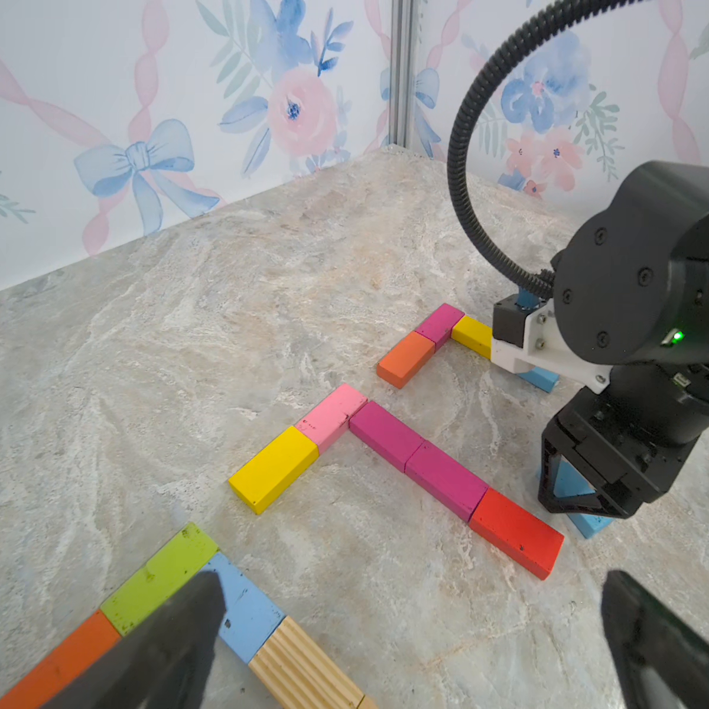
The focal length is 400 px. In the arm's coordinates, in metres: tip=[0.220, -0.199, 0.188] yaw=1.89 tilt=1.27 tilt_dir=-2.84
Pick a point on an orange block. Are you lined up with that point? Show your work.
Orange block: at (412, 353)
Where the gripper would land if lowered straight down: (396, 707)
Offset right in the image ≈ 0.007 m
Offset up in the image ≈ 0.253 m
Image right, in the arm's axes = (cos(yaw), sin(yaw)) = (cos(1.89), sin(1.89)) = (-0.314, 0.949)
Image up, in the arm's axes = (-sin(yaw), cos(yaw)) = (-0.949, -0.314)
Move = offset right · image right + offset up · image up = 0.007 · (-0.314, 0.949) + 0.253 · (-0.949, -0.314) = (-0.242, -0.073) m
Target = tip + move = (0.220, -0.199) + (-0.242, -0.073) = (-0.022, -0.272) m
Length of the move = √((-0.242)² + (-0.073)²) = 0.253 m
Lined up (within 0.02 m)? 0.253 ≥ 0.02, so no
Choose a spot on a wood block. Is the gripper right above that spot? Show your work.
Wood block: at (502, 520)
Where the gripper would land if lowered straight down: (396, 707)
Offset right in the image ≈ 0.072 m
Offset up in the image ≈ 0.095 m
Image right, in the arm's axes = (cos(yaw), sin(yaw)) = (cos(1.89), sin(1.89)) = (-0.314, 0.949)
Image up, in the arm's axes = (-sin(yaw), cos(yaw)) = (-0.949, -0.314)
Move = offset right · image right + offset up · image up = 0.072 · (-0.314, 0.949) + 0.095 · (-0.949, -0.314) = (-0.113, 0.038) m
Target = tip + move = (0.220, -0.199) + (-0.113, 0.038) = (0.107, -0.161) m
Length of the move = √((-0.113)² + 0.038²) = 0.119 m
Lined up (within 0.02 m)? 0.119 ≥ 0.02, so no
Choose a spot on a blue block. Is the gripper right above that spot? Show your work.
Blue block: at (254, 616)
Where the gripper would land if lowered straight down: (396, 707)
Offset right in the image ≈ -0.086 m
Offset up in the image ≈ 0.037 m
Image right, in the arm's axes = (cos(yaw), sin(yaw)) = (cos(1.89), sin(1.89)) = (-0.314, 0.949)
Image up, in the arm's axes = (-sin(yaw), cos(yaw)) = (-0.949, -0.314)
Move = offset right · image right + offset up · image up = -0.086 · (-0.314, 0.949) + 0.037 · (-0.949, -0.314) = (-0.008, -0.093) m
Target = tip + move = (0.220, -0.199) + (-0.008, -0.093) = (0.212, -0.292) m
Length of the move = √((-0.008)² + (-0.093)²) = 0.093 m
Lined up (within 0.02 m)? 0.093 ≥ 0.02, so no
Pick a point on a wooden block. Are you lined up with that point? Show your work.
Wooden block: at (274, 468)
Where the gripper would land if lowered straight down: (396, 707)
Offset right in the image ≈ -0.096 m
Offset up in the image ≈ 0.128 m
Image right, in the arm's axes = (cos(yaw), sin(yaw)) = (cos(1.89), sin(1.89)) = (-0.314, 0.949)
Image up, in the arm's axes = (-sin(yaw), cos(yaw)) = (-0.949, -0.314)
Move = offset right · image right + offset up · image up = -0.096 · (-0.314, 0.949) + 0.128 · (-0.949, -0.314) = (-0.091, -0.131) m
Target = tip + move = (0.220, -0.199) + (-0.091, -0.131) = (0.129, -0.330) m
Length of the move = √((-0.091)² + (-0.131)²) = 0.160 m
Lined up (within 0.02 m)? 0.160 ≥ 0.02, so no
